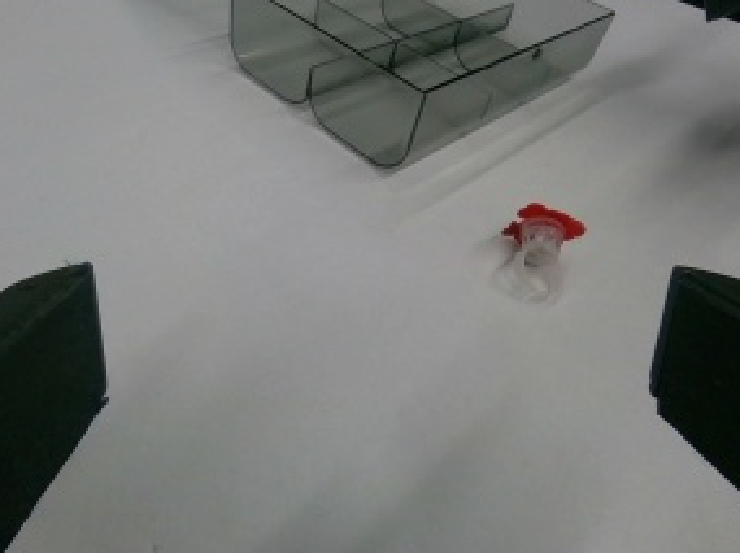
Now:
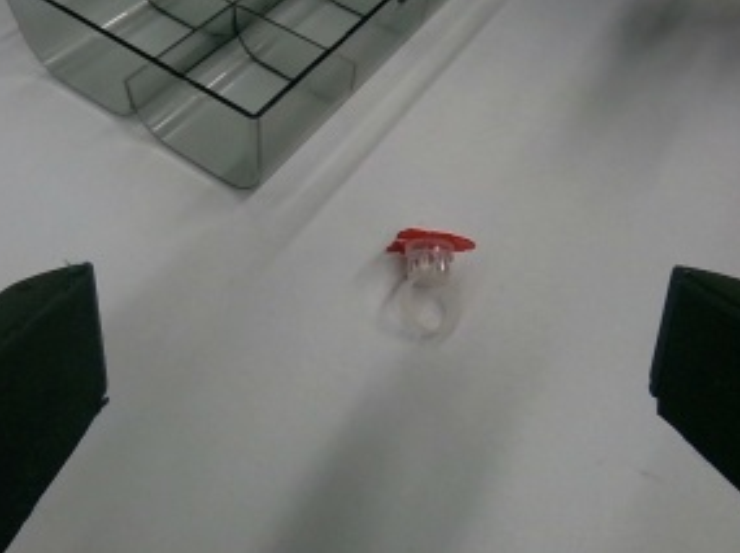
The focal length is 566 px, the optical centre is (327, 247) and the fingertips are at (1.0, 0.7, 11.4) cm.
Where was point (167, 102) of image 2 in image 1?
[340, 97]
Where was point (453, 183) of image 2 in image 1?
[559, 202]
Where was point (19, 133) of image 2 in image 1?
[208, 100]
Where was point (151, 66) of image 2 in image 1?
[344, 53]
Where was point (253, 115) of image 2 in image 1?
[422, 91]
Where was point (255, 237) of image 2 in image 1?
[392, 203]
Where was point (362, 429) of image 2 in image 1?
[463, 370]
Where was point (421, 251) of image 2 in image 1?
[537, 228]
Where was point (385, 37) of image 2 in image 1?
[505, 97]
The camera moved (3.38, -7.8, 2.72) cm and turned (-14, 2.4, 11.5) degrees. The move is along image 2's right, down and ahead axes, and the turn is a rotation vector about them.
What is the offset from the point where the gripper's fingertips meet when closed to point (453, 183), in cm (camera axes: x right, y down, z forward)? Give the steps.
Match in image 1: (559, 202)
Lens distortion: small
Without the rotation = (559, 202) rotated by (14, -2.4, -11.5) degrees = (517, 14)
Parallax in y = 14 - 183 = -169 px
Pixels from centre = 14 - 247 = -233 px
Depth = (focal length × move down - pixels from centre × move ahead) / parallax = (566 × (-7.8) - (-233) × 2.72) / (-169) = (-4414.8 - (-633.76)) / (-169) = -3781.04 / (-169) = 22.4 cm
Right of the camera = (x - centre x) × depth / focal length = (453 - 327) × 22.4 / 566 = 5.0 cm
Down from the camera = (y - centre y) × depth / focal length = (183 - 247) × 22.4 / 566 = -2.5 cm
Offset = (right, down, depth) - fingertips = (5.0, -2.5, 22.4) - (1.0, 0.7, 11.4) = (4.0, -3.2, 11.0) cm
If I closed now, would that point be between the fingertips? no
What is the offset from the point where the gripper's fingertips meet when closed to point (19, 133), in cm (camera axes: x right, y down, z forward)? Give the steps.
Match in image 1: (208, 100)
Lens distortion: small
Without the rotation = (208, 100) rotated by (14, -2.4, -11.5) degrees = (126, -29)
Parallax in y = -29 - 133 = -162 px
Pixels from centre = -29 - 247 = -276 px
Depth = (focal length × move down - pixels from centre × move ahead) / parallax = (566 × (-7.8) - (-276) × 2.72) / (-162) = (-4414.8 - (-750.72)) / (-162) = -3664.08 / (-162) = 22.6 cm
Right of the camera = (x - centre x) × depth / focal length = (19 - 327) × 22.6 / 566 = -12.3 cm
Down from the camera = (y - centre y) × depth / focal length = (133 - 247) × 22.6 / 566 = -4.6 cm
Offset = (right, down, depth) - fingertips = (-12.3, -4.6, 22.6) - (1.0, 0.7, 11.4) = (-13.3, -5.3, 11.2) cm
If I closed now, would that point be between the fingertips? no
